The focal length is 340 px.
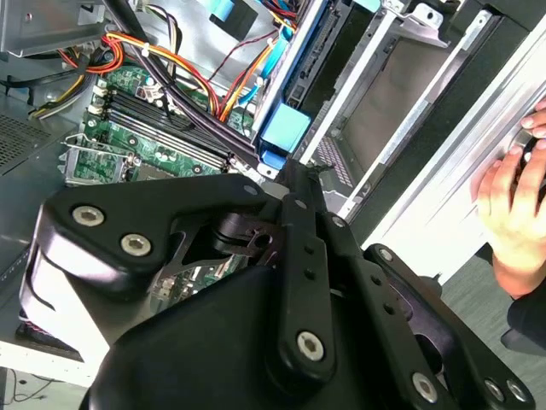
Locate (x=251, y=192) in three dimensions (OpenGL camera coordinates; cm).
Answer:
(-0.7, 0.4, -11.3)

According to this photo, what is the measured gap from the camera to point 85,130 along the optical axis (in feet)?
1.170

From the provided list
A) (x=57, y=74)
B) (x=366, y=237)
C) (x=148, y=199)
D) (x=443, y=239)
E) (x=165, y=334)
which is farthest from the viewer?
(x=443, y=239)

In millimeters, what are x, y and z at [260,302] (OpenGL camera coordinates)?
(-3, -23, -78)

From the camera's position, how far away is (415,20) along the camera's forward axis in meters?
0.192

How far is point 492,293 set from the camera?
1.675 meters

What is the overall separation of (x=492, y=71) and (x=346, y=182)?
0.381ft

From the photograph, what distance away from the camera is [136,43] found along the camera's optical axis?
23.7 centimetres

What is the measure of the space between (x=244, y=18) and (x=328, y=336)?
0.127m

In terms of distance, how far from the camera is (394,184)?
0.711 feet

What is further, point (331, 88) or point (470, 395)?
point (331, 88)

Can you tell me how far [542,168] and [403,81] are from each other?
207 millimetres

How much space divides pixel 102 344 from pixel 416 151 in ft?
0.637

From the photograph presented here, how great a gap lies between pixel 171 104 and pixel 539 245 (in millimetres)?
437

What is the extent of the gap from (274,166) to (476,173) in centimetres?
30.9

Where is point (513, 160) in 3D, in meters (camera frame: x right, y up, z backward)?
(0.271, 0.048, -0.376)

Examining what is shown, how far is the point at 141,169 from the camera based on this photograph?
37.9 cm

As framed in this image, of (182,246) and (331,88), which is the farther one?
(331,88)

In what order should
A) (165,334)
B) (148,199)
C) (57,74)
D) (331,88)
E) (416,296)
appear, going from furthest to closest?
(57,74) → (331,88) → (416,296) → (148,199) → (165,334)

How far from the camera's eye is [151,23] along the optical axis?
31.8 centimetres

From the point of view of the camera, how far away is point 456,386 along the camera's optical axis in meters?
0.085

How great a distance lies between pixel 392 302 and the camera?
8.7cm
